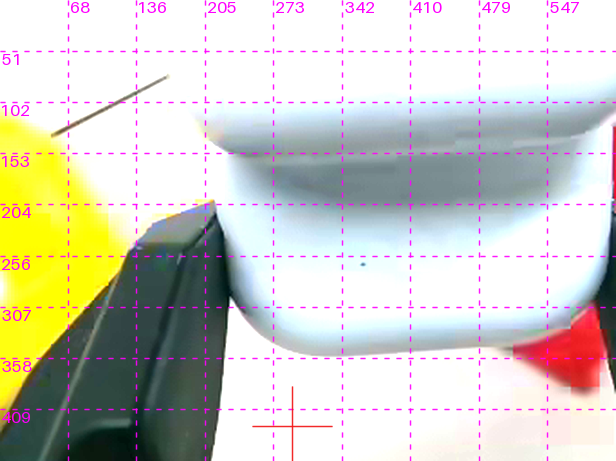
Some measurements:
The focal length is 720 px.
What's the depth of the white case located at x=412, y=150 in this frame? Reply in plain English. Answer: In this image, the depth of the white case located at x=412, y=150 is roughly 7.7 centimeters.
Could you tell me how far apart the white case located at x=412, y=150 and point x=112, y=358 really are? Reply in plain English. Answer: In the real scene, the white case located at x=412, y=150 and point x=112, y=358 are separated by 3.7 centimeters, point to point.
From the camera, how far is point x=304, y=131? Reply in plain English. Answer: The camera is separated from point x=304, y=131 by 7.4 centimeters.
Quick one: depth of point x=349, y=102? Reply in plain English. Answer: The picture puts point x=349, y=102 at a depth of 7.1 centimeters.
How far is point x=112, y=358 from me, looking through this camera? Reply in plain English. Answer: In this image, the depth of point x=112, y=358 is roughly 6.7 centimeters.
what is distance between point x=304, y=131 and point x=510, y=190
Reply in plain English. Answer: The 3D distance between point x=304, y=131 and point x=510, y=190 comes to 2.7 centimeters.
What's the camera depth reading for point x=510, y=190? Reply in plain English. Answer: The camera sees point x=510, y=190 at a depth of 8.3 centimeters.
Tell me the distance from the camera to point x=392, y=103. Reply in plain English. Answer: The camera depth at point x=392, y=103 is 7.1 centimeters.
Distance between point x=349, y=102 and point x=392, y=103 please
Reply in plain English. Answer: The 3D distance between point x=349, y=102 and point x=392, y=103 comes to 0.4 centimeters.
